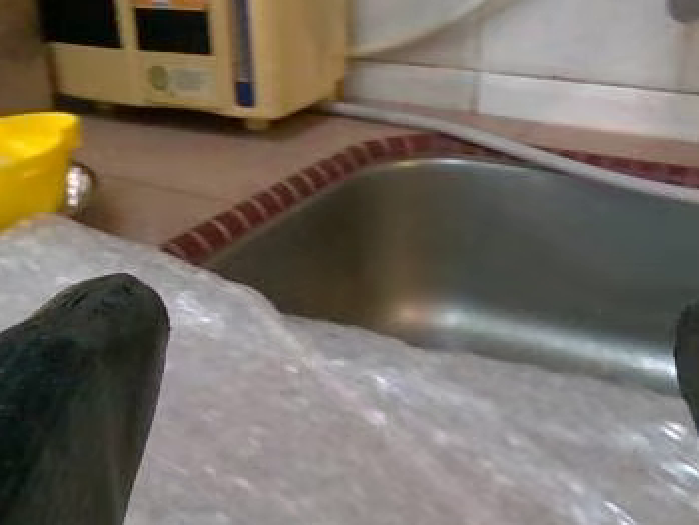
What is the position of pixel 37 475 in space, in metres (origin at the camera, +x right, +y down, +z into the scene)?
(-0.025, 0.017, 0.064)

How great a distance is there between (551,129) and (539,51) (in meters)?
0.06

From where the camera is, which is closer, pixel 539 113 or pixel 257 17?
pixel 257 17

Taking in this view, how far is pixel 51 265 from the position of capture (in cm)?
33.5

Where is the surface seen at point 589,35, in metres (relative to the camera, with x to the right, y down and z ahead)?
(0.183, -0.174, 0.612)

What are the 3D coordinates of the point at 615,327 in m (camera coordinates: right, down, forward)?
(0.195, 0.048, 0.591)

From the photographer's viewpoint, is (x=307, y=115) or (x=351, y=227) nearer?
(x=351, y=227)

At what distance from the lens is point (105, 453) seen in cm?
7.9

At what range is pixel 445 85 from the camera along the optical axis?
0.68 m

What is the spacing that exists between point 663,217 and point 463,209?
14.4cm

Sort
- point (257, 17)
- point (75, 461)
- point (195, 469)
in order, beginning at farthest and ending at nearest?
1. point (257, 17)
2. point (195, 469)
3. point (75, 461)

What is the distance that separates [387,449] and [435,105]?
1.656 ft

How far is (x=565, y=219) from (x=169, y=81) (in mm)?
314

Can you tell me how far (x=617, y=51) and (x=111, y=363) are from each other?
59.6 cm

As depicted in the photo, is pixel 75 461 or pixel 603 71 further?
pixel 603 71

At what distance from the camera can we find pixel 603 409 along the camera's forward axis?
0.24m

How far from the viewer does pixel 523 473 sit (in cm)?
21.5

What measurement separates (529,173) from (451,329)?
136 mm

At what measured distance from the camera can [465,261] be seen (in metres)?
0.63

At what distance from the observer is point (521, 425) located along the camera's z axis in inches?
9.14

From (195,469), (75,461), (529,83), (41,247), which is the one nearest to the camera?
(75,461)

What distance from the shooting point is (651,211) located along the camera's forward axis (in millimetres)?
548

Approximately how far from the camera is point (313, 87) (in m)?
0.63
